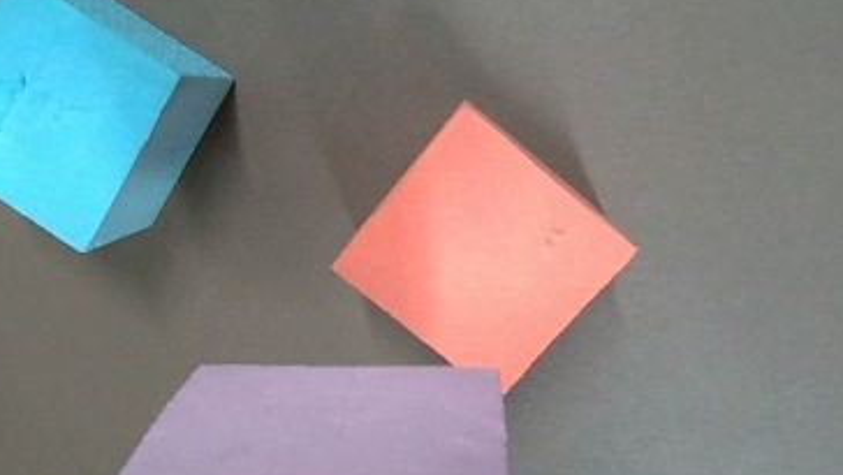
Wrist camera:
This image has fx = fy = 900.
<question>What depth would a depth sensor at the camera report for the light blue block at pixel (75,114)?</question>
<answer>About 0.259 meters.</answer>
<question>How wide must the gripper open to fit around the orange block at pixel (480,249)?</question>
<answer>About 0.061 meters.</answer>
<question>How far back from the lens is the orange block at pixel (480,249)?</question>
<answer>About 0.250 meters.</answer>
